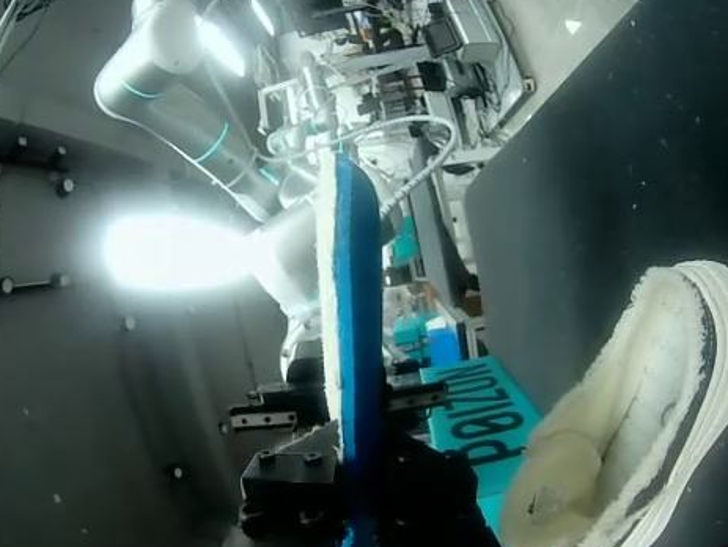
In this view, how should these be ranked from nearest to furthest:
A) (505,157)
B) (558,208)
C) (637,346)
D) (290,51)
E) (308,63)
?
(637,346) → (558,208) → (505,157) → (308,63) → (290,51)

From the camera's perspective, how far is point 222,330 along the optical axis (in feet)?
9.136

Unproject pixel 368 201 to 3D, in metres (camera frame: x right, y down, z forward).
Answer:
(0.001, -0.017, 0.076)

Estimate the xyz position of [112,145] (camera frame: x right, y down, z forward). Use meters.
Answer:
(-1.690, -0.926, 1.658)

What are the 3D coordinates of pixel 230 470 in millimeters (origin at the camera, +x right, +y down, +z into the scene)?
(-1185, 1728, 2389)

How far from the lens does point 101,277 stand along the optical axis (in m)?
1.563

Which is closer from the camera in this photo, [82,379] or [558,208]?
[558,208]

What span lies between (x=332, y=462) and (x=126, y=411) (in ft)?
7.339

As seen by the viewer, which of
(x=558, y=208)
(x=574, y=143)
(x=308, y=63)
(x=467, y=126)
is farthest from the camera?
(x=467, y=126)

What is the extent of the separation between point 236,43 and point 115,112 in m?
3.838

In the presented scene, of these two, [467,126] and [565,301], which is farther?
[467,126]

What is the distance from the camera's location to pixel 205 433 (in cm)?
223.3

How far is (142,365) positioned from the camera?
179.3 centimetres

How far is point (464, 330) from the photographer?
1.325 meters

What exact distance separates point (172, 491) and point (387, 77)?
13.611 feet

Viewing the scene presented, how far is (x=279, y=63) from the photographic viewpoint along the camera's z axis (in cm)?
389.5

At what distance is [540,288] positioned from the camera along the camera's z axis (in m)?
0.358

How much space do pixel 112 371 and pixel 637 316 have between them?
88.31 inches

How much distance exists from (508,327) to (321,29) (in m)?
2.109

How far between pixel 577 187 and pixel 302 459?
0.277 meters

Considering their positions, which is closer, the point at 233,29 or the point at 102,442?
the point at 102,442

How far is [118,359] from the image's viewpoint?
5.245 ft

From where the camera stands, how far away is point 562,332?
0.306m
